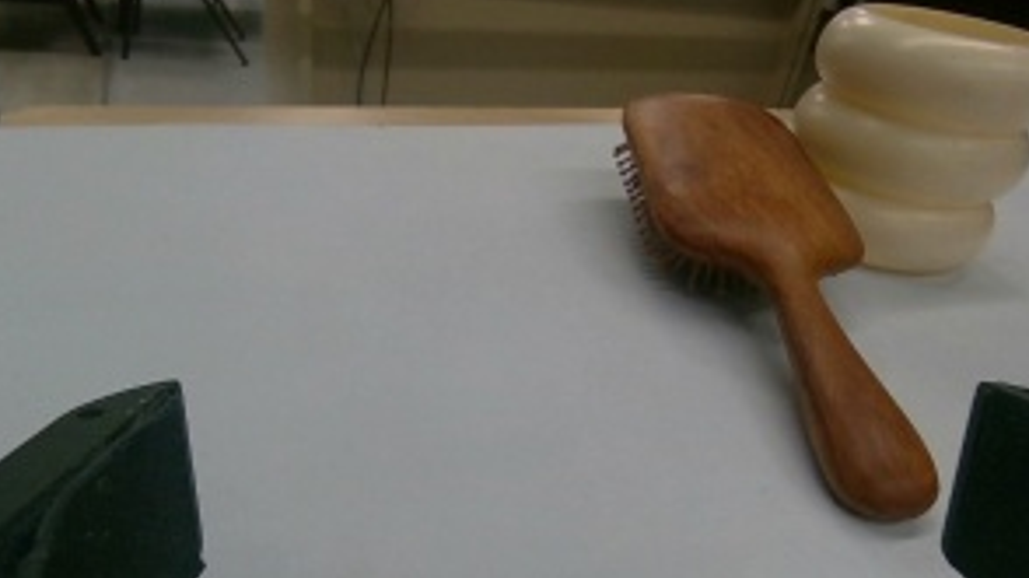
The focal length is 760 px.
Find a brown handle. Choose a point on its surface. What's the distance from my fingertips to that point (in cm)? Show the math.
Where the fingertips would meet: pixel (557, 410), depth ≈ 11.2 cm
Brown handle: pixel (869, 446), depth ≈ 21.5 cm
Ahead = object depth - fingertip depth = 21.5 - 11.2 = 10.3 cm
Right of the fingertips ≈ 9.8 cm
Down from the fingertips ≈ 1.2 cm
Distance = √(ahead² + right² + down²) = √(10.3² + 9.8² + 1.2²) = 14.3 cm
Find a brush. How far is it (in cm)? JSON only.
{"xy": [740, 211], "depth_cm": 29.0}
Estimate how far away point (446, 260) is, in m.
0.310
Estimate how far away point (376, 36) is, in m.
1.494
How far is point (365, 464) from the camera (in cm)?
20.7
